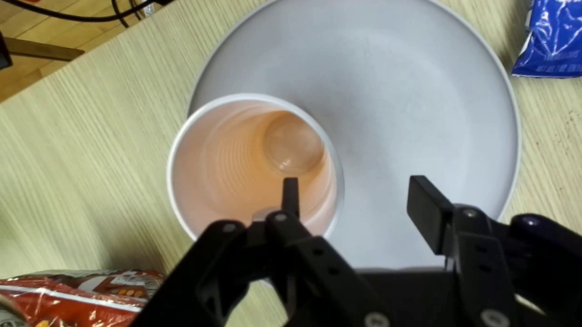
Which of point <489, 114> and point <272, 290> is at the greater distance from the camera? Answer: point <272, 290>
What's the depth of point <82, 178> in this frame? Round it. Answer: 32 cm
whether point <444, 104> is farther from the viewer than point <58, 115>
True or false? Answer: false
